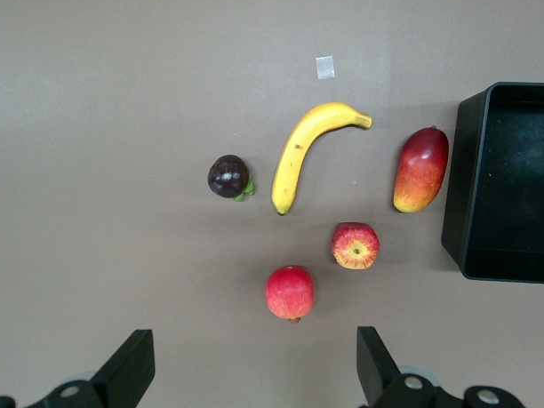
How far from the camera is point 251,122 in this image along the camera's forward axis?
51.8 cm

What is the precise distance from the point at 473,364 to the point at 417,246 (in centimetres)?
22.9

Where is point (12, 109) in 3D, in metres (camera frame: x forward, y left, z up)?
(0.552, 0.412, 0.150)

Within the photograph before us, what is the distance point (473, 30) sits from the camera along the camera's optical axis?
46.1 centimetres

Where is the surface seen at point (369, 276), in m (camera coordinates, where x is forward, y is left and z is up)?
(0.545, -0.155, -0.115)

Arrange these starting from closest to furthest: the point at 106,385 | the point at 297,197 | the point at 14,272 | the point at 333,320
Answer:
the point at 106,385 < the point at 297,197 < the point at 333,320 < the point at 14,272

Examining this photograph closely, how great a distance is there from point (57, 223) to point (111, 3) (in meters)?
0.360

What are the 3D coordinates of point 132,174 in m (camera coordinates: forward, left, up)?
(0.553, 0.223, 0.047)

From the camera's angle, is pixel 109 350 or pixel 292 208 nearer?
pixel 292 208

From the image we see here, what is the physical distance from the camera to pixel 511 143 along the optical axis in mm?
483

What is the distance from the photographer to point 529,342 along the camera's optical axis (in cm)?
53.8

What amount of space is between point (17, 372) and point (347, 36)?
0.826 m

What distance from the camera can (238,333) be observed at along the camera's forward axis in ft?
1.940

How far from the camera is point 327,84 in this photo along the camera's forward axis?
0.495m

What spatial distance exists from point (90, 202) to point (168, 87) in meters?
0.230

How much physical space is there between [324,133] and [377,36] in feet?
0.493

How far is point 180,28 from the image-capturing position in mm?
501

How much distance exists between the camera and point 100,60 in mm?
522

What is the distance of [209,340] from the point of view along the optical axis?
1.968 feet

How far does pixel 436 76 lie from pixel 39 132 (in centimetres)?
61.3

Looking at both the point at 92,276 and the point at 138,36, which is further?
the point at 92,276

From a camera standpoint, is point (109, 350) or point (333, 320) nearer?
point (333, 320)

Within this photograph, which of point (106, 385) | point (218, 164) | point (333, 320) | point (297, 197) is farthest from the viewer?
point (333, 320)
